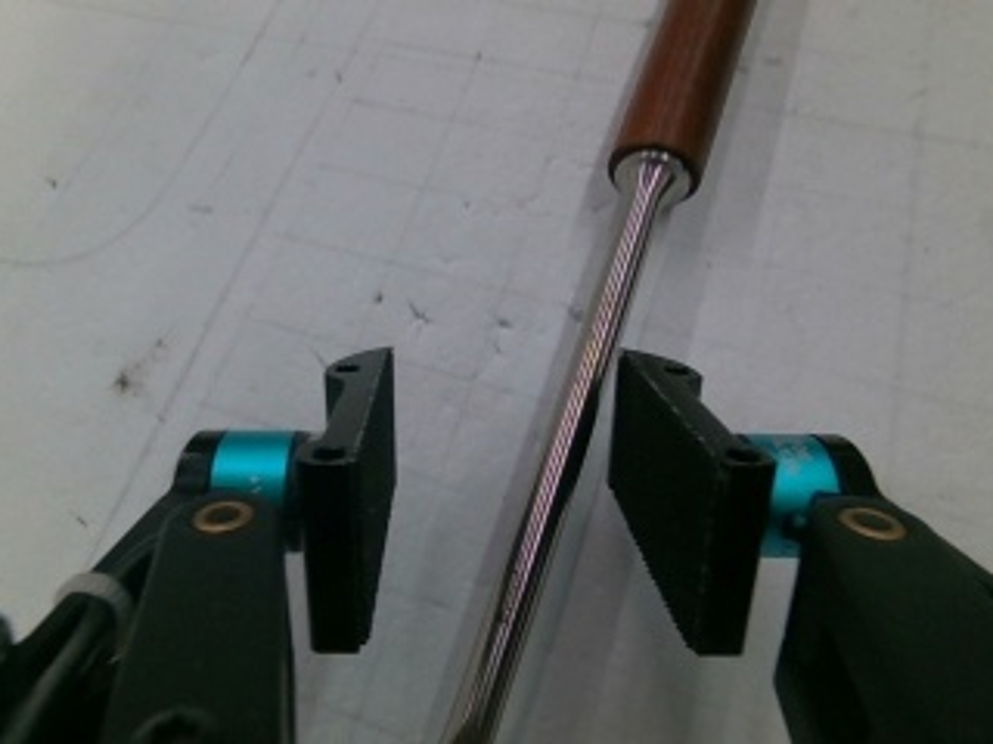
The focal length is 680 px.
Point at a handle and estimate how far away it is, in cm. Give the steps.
Location: (674, 106)
Edges: (639, 75), (725, 101)
Size in pixels = √((725 - 639)² + (101 - 75)²) = 90 px
Actual size ≈ 1.7 cm
Depth = focal length · actual size / size in pixels = 680 · 1.7 / 90 = 12.8 cm
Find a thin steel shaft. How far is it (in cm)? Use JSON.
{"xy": [653, 178], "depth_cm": 11.8}
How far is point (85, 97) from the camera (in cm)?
16.6
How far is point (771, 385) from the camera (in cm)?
12.0
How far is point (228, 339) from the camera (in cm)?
13.4
